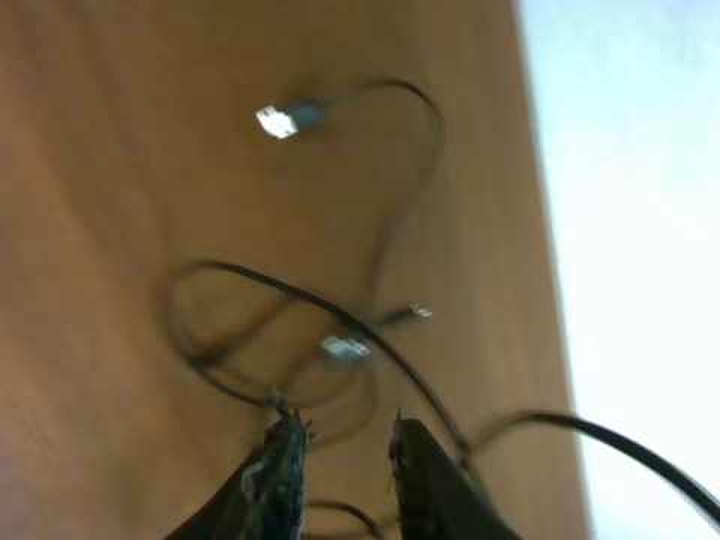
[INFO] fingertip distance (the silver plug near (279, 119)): 10 in
